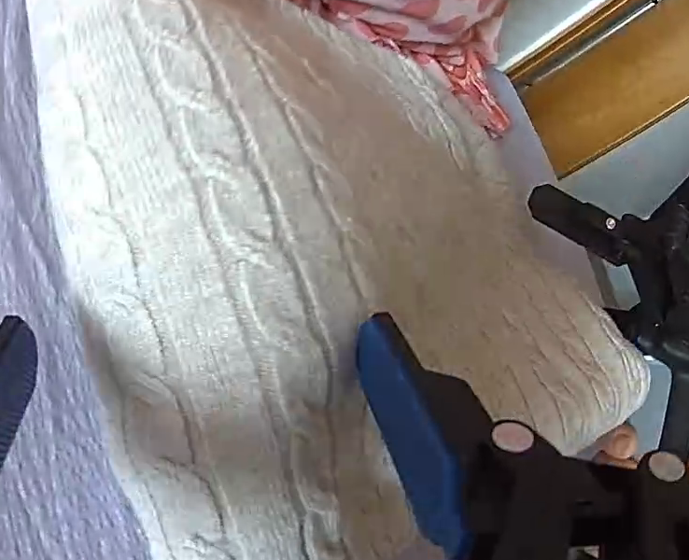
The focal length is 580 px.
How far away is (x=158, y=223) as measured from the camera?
11.5cm

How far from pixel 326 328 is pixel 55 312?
0.069m

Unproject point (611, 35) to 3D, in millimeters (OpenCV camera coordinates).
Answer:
(863, -686, 1517)

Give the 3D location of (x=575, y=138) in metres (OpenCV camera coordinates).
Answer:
(0.725, -0.393, 1.627)

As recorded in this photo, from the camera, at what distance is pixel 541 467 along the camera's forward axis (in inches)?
3.14

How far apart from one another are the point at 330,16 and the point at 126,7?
0.694ft

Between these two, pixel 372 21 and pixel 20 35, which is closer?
pixel 20 35

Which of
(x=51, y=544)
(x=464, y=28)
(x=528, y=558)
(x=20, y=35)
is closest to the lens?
(x=528, y=558)

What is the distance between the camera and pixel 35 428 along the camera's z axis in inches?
4.62

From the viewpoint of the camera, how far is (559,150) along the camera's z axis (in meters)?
1.665

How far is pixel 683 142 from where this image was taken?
147.3cm

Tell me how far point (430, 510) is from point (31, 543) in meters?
0.088

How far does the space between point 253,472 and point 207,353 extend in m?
0.026

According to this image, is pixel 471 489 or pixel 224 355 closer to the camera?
pixel 471 489

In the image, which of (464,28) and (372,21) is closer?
(372,21)

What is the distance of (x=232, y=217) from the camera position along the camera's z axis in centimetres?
11.7

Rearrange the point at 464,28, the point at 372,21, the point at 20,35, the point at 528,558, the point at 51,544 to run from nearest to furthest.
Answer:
1. the point at 528,558
2. the point at 51,544
3. the point at 20,35
4. the point at 372,21
5. the point at 464,28

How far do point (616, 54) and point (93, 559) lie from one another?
1809 mm

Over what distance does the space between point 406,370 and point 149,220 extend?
6.1 centimetres

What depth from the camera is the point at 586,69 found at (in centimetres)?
158.2

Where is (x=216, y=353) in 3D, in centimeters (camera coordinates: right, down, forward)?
(-2.5, 1.5, 11.2)

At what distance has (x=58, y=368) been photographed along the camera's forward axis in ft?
0.416

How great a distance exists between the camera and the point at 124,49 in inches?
4.80
